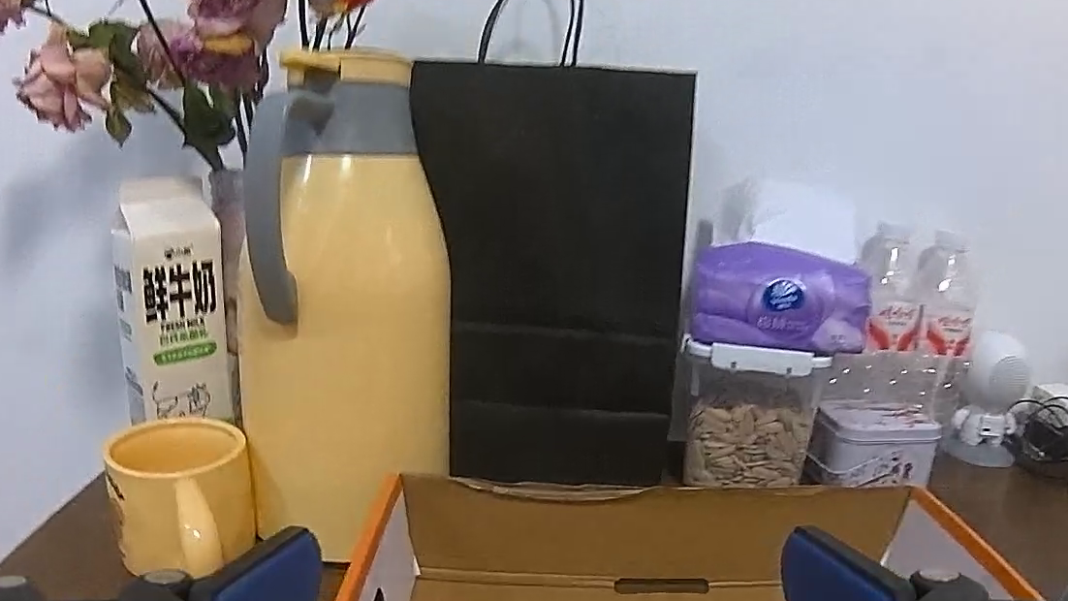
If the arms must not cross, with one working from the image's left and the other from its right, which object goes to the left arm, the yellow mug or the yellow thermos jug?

the yellow mug

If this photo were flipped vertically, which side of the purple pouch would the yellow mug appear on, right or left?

left

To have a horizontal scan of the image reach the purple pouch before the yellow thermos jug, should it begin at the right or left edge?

right

